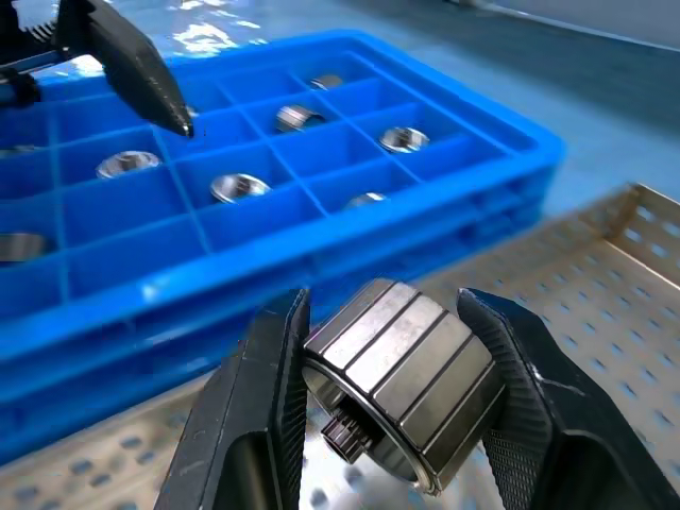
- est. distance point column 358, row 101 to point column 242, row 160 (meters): 0.111
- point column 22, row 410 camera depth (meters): 0.137
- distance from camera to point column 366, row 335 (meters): 0.077
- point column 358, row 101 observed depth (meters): 0.303
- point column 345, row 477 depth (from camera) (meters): 0.151
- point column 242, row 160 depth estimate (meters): 0.240
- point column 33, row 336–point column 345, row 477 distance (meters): 0.113
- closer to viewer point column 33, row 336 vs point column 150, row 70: point column 33, row 336
